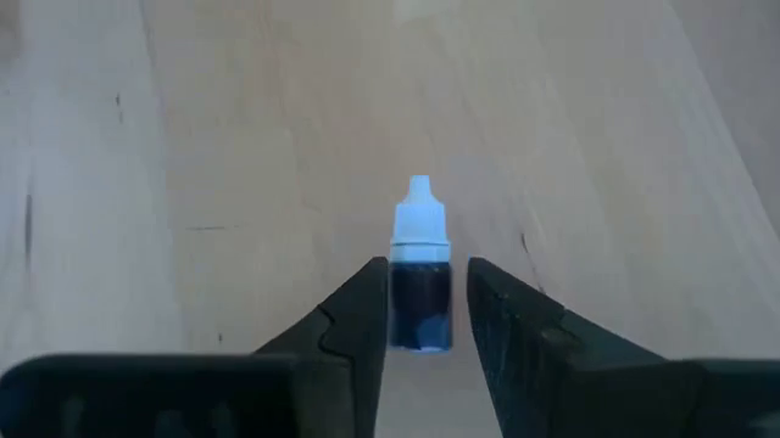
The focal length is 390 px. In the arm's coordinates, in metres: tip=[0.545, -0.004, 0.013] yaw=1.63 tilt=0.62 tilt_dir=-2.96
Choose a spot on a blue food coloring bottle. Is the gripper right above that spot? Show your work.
Blue food coloring bottle: pixel (419, 286)
Going straight down, the gripper lands at: (426, 284)
Offset right in the picture ≈ -0.001 m
Offset up in the picture ≈ -0.001 m
Picture right, in the arm's axes = (cos(yaw), sin(yaw)) = (cos(1.63), sin(1.63)) = (-0.059, 0.998)
Picture up, in the arm's axes = (-sin(yaw), cos(yaw)) = (-0.998, -0.059)
Move = offset right × picture right + offset up × picture up = -0.001 × (-0.059, 0.998) + (-0.001) × (-0.998, -0.059) = (0.001, -0.001) m
New position = tip + move = (0.545, -0.004) + (0.001, -0.001) = (0.546, -0.005) m
Distance to move = √(0.001² + (-0.001)²) = 0.001 m
Lined up (within 0.02 m)? 0.001 < 0.02, so yes
